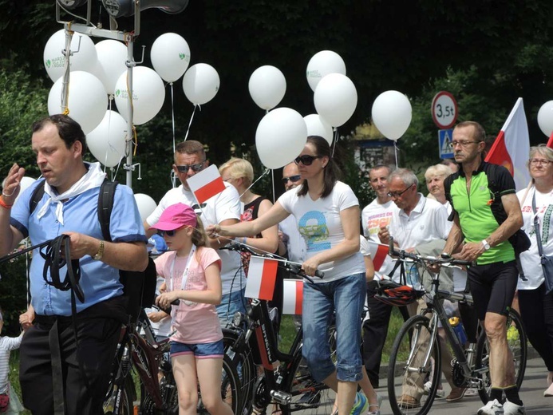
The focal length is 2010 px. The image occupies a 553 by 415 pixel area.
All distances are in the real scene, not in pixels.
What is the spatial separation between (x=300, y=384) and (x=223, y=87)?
19150 mm

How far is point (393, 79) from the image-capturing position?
32.0 meters

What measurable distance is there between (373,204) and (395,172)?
1544 mm

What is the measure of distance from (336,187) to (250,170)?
3.18 m

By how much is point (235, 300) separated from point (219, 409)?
253 cm

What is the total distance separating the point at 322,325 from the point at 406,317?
4.93 meters

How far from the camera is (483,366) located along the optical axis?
15672 mm

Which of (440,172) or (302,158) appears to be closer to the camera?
(302,158)

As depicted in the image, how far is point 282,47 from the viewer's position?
98.2 feet

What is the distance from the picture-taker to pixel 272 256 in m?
13.9

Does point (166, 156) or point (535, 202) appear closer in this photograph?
point (535, 202)

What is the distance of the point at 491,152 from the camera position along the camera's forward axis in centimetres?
1953

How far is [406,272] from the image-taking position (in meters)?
17.1

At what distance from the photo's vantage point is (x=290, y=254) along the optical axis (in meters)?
15.9

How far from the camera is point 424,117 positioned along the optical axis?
65750 mm

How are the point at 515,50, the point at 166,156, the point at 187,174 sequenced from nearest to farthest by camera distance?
the point at 187,174
the point at 515,50
the point at 166,156

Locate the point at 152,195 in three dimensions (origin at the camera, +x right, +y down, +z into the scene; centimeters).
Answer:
(-208, -21, 3366)

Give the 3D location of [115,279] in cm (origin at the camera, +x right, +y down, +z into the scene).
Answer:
(-75, 34, 935)

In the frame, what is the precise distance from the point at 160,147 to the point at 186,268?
125ft

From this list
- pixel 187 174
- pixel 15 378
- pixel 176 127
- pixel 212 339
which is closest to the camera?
pixel 212 339

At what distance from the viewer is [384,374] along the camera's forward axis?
19687mm

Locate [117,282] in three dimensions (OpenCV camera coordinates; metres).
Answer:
(-0.74, 0.35, 9.38)

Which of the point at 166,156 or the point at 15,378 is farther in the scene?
the point at 166,156
